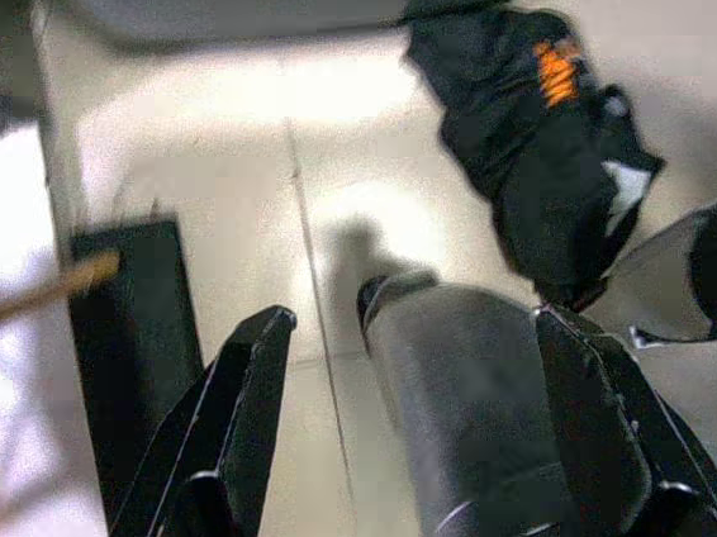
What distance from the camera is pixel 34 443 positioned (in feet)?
2.016

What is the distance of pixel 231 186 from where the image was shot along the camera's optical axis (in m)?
0.620

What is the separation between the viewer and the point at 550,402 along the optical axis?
4.10 inches

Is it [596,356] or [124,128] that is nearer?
[596,356]

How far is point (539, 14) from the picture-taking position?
57.1 centimetres

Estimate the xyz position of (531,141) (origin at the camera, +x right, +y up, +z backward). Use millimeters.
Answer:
(192, 142, -563)

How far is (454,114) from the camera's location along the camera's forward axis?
59.2 cm

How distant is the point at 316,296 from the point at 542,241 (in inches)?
10.63

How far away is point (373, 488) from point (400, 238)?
305mm

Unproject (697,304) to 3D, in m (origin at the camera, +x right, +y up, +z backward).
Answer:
(0.229, -0.025, -0.339)

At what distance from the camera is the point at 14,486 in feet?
2.012

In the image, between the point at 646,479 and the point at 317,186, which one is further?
the point at 317,186

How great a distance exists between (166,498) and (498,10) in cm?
62.8

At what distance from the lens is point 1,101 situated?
1.843ft

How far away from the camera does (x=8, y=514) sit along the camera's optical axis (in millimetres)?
612

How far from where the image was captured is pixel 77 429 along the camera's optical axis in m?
0.614

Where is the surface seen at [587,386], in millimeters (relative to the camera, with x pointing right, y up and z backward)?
(38, -20, -85)

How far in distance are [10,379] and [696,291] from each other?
2.280 ft

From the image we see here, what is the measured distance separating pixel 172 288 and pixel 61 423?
0.661ft

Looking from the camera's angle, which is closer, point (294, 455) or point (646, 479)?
point (646, 479)

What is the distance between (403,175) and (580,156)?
201 millimetres
